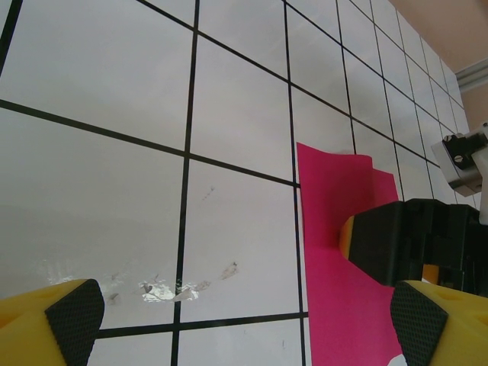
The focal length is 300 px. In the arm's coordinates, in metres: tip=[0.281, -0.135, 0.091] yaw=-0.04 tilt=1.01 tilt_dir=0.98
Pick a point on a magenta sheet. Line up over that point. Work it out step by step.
Magenta sheet: pixel (351, 327)
Where the gripper would land: (143, 293)
Gap right in the image ~ 0.183 m
Gap up in the image ~ -0.028 m
Image right, in the arm's axes = (cos(yaw), sin(yaw)) = (cos(-0.04), sin(-0.04)) = (0.999, -0.040)
Image up, in the arm's axes = (-sin(yaw), cos(yaw)) = (0.040, 0.999)
Move = gap right * image right + gap up * image up = 0.183 * (0.999, -0.040) + (-0.028) * (0.040, 0.999) = (0.182, -0.035) m
New position = tip + move = (0.281, -0.135) + (0.182, -0.035) = (0.463, -0.170) m
Distance to move = sqrt(0.182**2 + (-0.035)**2) = 0.185 m
Lined up to begin with (within 0.02 m)? 0.185 >= 0.02, so no
